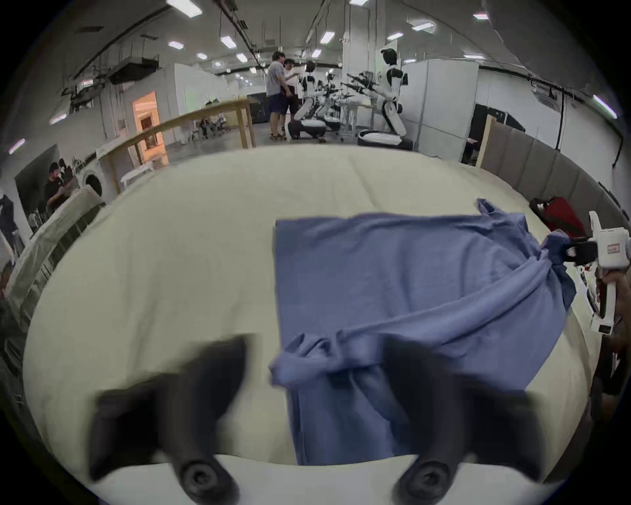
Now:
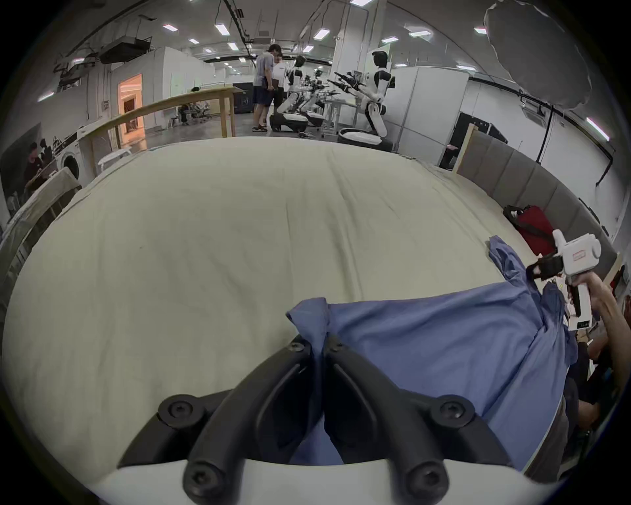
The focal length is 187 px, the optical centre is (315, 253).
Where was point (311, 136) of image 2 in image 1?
[330, 141]
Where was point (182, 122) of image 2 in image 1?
[202, 136]
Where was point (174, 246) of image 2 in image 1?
[204, 263]
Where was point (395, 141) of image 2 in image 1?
[415, 139]
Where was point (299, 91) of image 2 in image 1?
[313, 96]
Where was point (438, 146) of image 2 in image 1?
[457, 141]
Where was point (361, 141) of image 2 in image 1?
[381, 142]
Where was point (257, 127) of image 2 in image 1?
[276, 136]
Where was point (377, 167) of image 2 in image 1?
[402, 169]
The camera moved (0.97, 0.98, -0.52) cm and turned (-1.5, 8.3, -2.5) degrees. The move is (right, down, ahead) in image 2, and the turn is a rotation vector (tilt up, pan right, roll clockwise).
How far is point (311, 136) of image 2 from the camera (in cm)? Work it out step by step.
Same point in image 1: (330, 141)
Lens distortion: too large to triangulate
Estimated depth: about 287.1 cm
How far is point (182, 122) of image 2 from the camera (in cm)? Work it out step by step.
Same point in image 1: (202, 136)
Lens distortion: too large to triangulate
Estimated depth: about 402.9 cm
